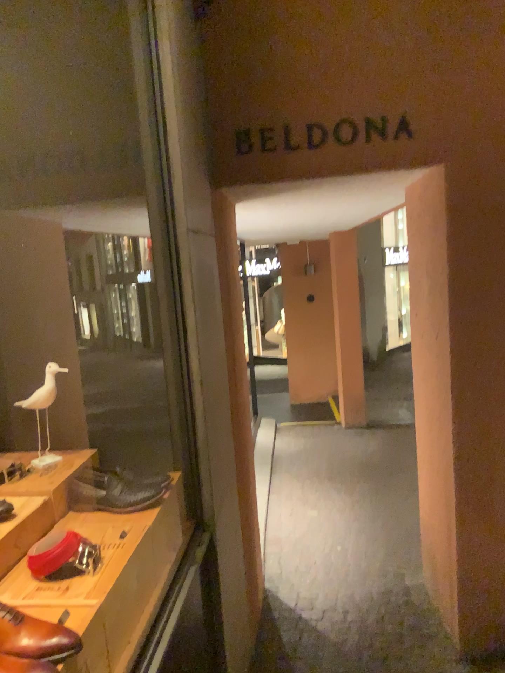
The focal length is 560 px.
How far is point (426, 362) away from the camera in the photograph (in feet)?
9.06

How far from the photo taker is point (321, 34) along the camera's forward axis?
2172 millimetres

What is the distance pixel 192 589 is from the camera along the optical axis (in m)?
1.75

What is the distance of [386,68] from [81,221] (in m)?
1.32

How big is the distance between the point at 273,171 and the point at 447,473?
148cm

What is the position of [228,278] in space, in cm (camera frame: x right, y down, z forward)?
(-10, -22, 241)

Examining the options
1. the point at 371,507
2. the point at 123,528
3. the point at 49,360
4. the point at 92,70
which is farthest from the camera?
the point at 371,507

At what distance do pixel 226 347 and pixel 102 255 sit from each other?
0.70 metres

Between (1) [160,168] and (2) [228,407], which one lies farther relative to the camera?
(2) [228,407]

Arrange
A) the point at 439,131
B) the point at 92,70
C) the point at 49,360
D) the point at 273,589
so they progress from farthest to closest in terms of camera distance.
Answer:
the point at 273,589 → the point at 439,131 → the point at 49,360 → the point at 92,70

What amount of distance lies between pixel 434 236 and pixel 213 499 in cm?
149

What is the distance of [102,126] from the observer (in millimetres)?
1756

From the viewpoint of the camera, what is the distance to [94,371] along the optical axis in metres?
1.86

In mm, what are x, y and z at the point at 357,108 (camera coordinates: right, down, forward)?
(418, -870, 2199)

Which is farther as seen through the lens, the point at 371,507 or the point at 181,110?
the point at 371,507

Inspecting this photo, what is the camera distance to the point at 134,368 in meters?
1.85

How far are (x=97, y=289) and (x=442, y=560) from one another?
6.77 feet

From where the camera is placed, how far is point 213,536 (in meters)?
1.98

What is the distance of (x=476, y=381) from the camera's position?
223cm

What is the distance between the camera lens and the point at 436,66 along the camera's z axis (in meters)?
2.16

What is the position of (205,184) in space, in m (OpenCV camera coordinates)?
(-0.18, -0.56, 2.17)

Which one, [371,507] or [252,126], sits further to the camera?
[371,507]

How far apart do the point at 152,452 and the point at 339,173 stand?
132cm
